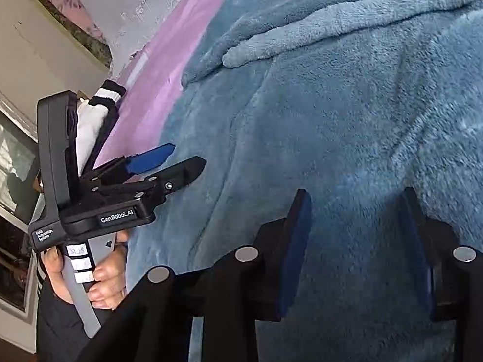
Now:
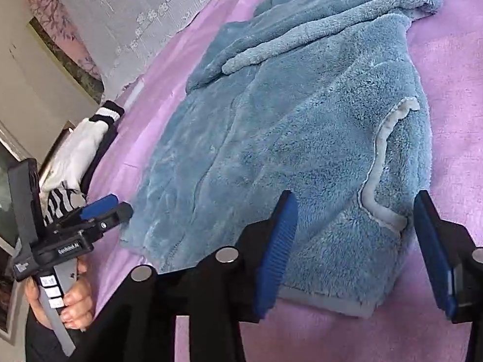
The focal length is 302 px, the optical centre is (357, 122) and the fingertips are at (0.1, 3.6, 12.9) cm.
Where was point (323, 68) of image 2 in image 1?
[369, 95]
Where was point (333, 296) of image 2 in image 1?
out of view
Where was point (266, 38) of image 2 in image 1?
[279, 23]
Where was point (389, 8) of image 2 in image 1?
out of view
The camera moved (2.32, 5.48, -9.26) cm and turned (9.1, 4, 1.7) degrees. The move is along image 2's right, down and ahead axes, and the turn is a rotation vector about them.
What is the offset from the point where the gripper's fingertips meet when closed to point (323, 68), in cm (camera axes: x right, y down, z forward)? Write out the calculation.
In image 1: (369, 95)
Lens distortion: small
With the camera's turn undone = (369, 95) rotated by (-9.1, -4, -1.7) degrees = (348, 143)
Parallax in y = 143 - 68 = 75 px
Pixels from centre = 143 - 122 = 21 px
Depth = (focal length * move down - pixels from centre * move ahead) / parallax = (302 * 5.48 - 21 * (-9.26)) / 75 = (1654.96 - (-194.46)) / 75 = 1849.42 / 75 = 24.7 cm
Right of the camera = (x - centre x) * depth / focal length = (323 - 357) * 24.7 / 302 = -2.8 cm
Down from the camera = (y - centre y) * depth / focal length = (68 - 122) * 24.7 / 302 = -4.4 cm
Offset = (right, down, depth) - fingertips = (-2.8, -4.4, 24.7) - (0.1, 3.6, 12.9) = (-2.9, -8.0, 11.8) cm
Between the fingers? no
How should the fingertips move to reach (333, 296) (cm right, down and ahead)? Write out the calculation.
In image 1: out of view, so can't triangulate
Estimated depth ≈ 11.4 cm
Right of the camera ≈ -1.0 cm
Down from the camera ≈ 7.5 cm
Offset = (right, down, depth) - fingertips = (-1.0, 7.5, 11.4) - (0.1, 3.6, 12.9) = (-1.1, 3.9, -1.5) cm
Between the fingers? no
